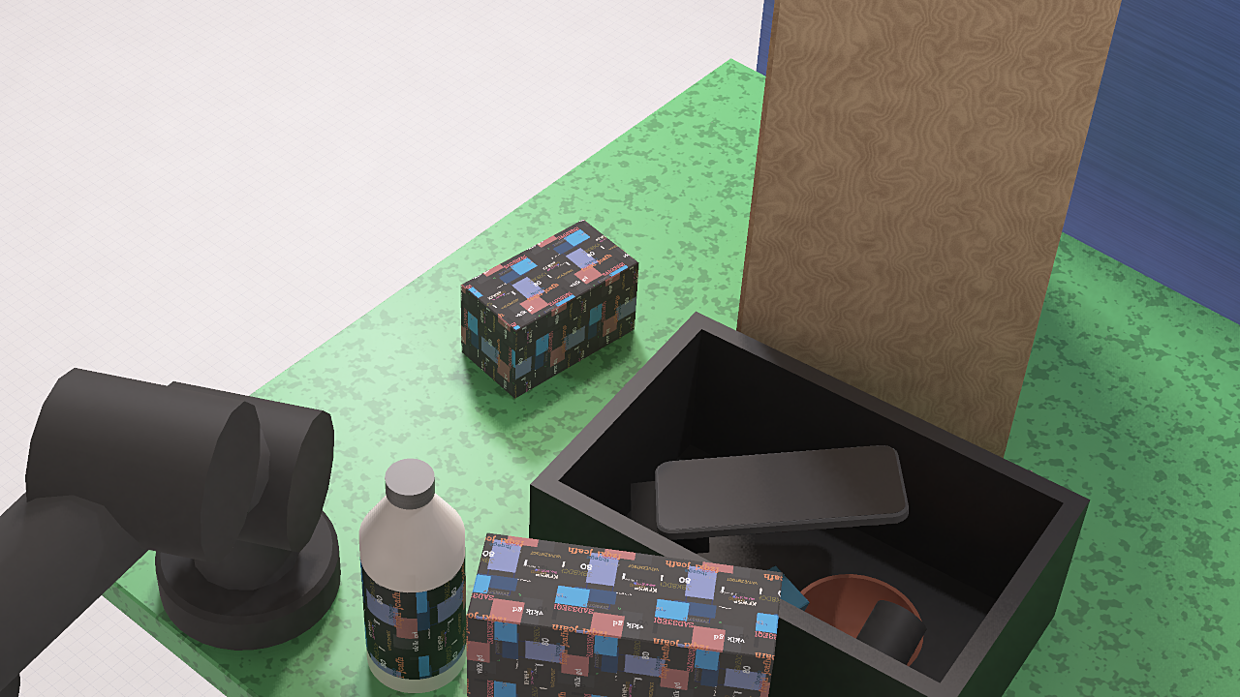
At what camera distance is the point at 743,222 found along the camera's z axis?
168.4 centimetres

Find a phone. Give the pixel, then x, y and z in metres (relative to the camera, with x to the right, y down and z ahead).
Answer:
(780,493), at (0.104, 0.094, 1.324)

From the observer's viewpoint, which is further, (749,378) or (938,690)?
(749,378)

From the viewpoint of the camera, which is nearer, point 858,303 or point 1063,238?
point 858,303

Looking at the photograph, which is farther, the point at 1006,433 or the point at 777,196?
the point at 1006,433

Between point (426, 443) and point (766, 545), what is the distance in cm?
26.0

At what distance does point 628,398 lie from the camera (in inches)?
53.72

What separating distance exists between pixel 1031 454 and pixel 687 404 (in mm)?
264

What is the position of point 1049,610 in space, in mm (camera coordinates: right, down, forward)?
(288, 176, 1371)

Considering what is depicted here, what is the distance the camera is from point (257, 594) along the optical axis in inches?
52.73

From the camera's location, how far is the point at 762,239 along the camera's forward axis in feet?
4.539

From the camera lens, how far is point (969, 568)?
55.23 inches

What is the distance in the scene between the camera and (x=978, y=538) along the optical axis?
1.380m

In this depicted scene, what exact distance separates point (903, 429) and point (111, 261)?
158.9cm

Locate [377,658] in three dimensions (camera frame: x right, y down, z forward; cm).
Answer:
(-15.7, 20.0, 132.1)

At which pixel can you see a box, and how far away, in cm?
(548, 307), 149.7 cm

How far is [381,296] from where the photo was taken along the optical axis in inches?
104.84

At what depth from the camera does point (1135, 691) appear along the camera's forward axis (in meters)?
1.358

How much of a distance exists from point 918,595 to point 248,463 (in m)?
0.492
